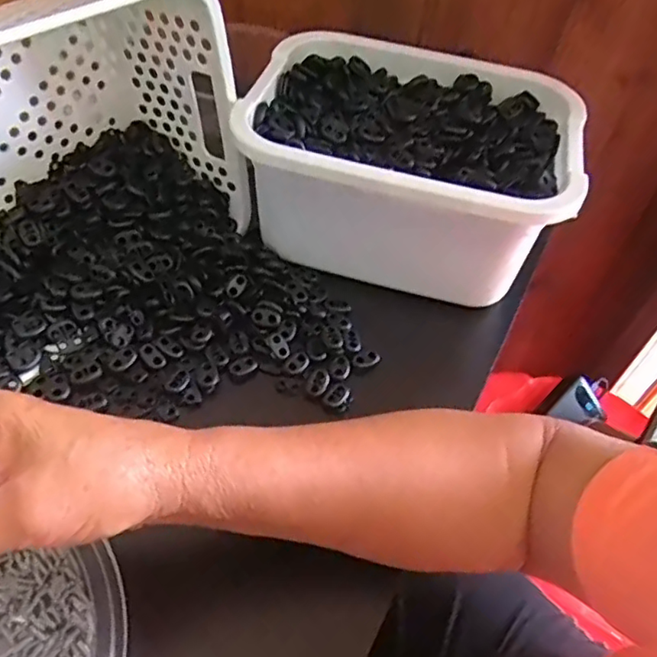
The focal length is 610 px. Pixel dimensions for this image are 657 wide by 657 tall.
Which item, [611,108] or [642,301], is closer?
[611,108]

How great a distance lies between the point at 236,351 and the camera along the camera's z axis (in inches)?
17.48

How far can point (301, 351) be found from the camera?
0.444 m

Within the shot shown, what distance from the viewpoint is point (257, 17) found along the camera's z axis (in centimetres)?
93.5

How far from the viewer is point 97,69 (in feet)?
1.563

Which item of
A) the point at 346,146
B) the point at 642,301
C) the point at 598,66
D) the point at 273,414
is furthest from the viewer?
the point at 642,301

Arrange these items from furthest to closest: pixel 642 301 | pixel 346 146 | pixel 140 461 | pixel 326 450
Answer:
pixel 642 301 → pixel 346 146 → pixel 326 450 → pixel 140 461

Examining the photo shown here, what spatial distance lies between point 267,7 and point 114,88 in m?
0.514

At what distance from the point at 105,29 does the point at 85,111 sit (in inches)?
2.51

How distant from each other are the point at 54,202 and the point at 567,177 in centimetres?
38.0

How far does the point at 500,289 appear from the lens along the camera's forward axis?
0.480 m

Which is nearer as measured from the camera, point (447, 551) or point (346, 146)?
point (447, 551)

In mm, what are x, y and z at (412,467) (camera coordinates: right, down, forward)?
(43, 71, 311)

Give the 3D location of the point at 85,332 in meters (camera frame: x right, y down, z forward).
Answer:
(-0.175, 0.003, 0.438)

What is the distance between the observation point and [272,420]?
0.420m

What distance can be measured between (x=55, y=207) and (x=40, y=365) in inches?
4.97

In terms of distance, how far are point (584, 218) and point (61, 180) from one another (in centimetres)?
76.2

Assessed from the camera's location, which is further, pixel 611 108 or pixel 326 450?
pixel 611 108

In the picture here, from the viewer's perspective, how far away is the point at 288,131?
1.486 ft

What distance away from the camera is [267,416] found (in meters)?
0.422

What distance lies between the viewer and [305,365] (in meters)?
0.442

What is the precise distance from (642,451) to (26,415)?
0.283m

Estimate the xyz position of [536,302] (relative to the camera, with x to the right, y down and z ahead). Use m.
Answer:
(0.391, -0.048, 1.140)
